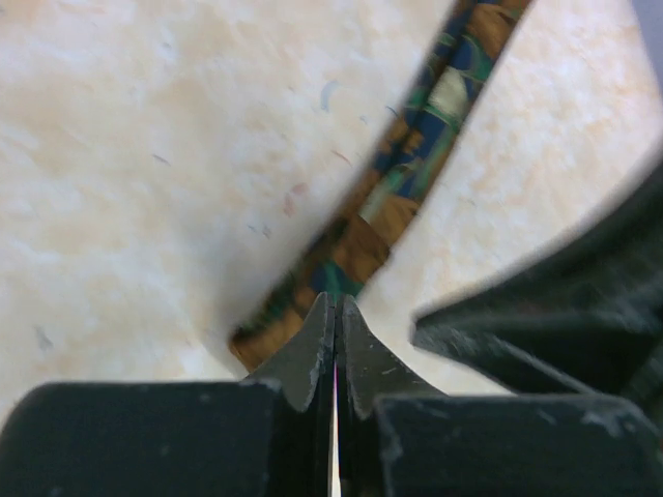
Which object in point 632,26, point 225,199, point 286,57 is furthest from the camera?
point 632,26

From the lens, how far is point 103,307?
0.19 m

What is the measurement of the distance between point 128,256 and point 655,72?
57.1cm

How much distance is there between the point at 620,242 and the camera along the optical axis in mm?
134

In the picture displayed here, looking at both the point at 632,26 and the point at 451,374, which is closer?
the point at 451,374

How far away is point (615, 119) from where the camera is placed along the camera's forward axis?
0.43 meters

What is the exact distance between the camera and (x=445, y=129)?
28.4cm

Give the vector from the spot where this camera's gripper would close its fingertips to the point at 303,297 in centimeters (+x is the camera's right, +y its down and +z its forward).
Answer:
(-1.4, 0.3, 5.3)

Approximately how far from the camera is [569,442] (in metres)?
0.03

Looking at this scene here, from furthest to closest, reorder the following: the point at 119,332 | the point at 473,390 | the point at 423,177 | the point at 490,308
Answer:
the point at 473,390, the point at 423,177, the point at 119,332, the point at 490,308

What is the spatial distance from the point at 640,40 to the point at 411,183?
398 mm

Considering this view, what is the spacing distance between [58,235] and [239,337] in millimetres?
88

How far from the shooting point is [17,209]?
0.587 feet

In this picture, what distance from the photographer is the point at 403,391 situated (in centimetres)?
7.3

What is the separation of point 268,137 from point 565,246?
0.15 m

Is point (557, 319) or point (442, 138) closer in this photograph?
point (557, 319)

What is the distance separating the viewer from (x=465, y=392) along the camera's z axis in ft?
0.97

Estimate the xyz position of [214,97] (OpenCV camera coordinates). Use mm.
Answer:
(-59, -76, 225)

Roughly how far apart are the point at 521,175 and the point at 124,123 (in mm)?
281

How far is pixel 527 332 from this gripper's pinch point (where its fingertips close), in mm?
70

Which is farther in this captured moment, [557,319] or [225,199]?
[225,199]

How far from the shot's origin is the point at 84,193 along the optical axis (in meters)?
0.19

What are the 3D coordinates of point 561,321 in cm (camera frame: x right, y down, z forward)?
(7.5, 2.4, 14.4)

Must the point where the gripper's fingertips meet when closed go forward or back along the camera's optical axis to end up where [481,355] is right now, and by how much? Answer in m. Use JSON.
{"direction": "forward", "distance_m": 0.027}

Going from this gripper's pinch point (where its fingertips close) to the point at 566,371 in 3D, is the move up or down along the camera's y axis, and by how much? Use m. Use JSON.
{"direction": "down", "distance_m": 0.025}

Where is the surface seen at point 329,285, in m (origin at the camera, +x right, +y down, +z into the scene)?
(-0.001, 0.017, 0.207)

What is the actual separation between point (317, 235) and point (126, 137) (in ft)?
0.35
